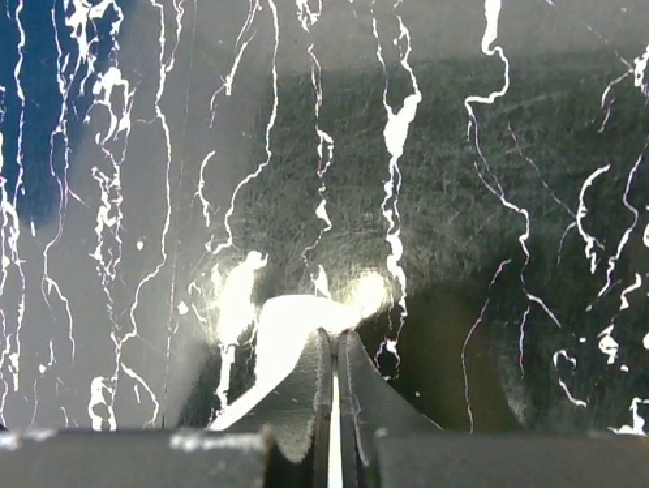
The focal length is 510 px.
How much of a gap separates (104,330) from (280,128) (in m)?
0.170

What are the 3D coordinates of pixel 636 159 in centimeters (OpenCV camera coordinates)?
(11.6, -3.1, 18.6)

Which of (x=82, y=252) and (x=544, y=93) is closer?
(x=544, y=93)

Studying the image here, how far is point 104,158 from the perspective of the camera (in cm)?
32.0

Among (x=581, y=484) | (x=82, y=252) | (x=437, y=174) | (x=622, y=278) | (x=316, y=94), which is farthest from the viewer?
(x=82, y=252)

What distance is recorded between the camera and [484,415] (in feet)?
0.685

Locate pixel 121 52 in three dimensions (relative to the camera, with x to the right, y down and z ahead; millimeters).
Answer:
(-121, -114, 315)

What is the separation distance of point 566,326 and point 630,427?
0.043 m

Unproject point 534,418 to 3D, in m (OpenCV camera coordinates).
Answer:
(0.085, 0.070, 0.199)

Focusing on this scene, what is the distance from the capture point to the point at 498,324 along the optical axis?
20.7 centimetres

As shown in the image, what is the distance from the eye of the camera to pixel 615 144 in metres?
0.189

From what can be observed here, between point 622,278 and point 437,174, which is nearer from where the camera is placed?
point 622,278

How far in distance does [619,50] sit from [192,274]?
22.5 centimetres

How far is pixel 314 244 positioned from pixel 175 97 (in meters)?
0.123

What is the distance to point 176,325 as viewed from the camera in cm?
29.0

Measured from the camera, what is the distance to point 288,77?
25.9cm

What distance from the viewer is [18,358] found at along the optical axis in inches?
14.15

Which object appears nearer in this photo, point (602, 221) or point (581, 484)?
point (581, 484)

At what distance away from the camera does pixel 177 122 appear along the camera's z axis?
29.3 cm

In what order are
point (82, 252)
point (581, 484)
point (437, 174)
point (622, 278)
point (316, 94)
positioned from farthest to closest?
1. point (82, 252)
2. point (316, 94)
3. point (437, 174)
4. point (622, 278)
5. point (581, 484)

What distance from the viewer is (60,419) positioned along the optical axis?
0.338m

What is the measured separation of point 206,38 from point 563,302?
0.225m
